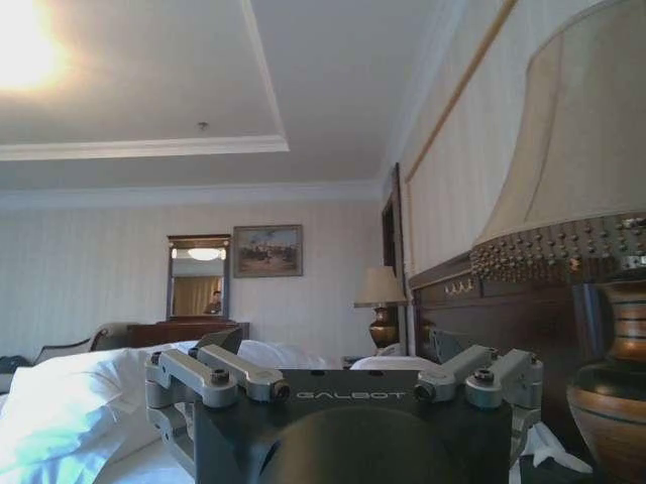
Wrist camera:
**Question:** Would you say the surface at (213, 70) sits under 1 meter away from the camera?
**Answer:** No.

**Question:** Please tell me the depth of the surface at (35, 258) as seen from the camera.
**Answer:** The camera sees the surface at (35, 258) at a depth of 4.46 meters.

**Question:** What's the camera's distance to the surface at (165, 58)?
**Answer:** The camera is separated from the surface at (165, 58) by 2.48 meters.

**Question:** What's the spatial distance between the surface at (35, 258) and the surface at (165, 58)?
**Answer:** The surface at (165, 58) lies at a distance from the surface at (35, 258) of about 3.27 meters.

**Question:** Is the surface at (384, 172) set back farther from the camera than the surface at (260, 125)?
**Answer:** Yes.

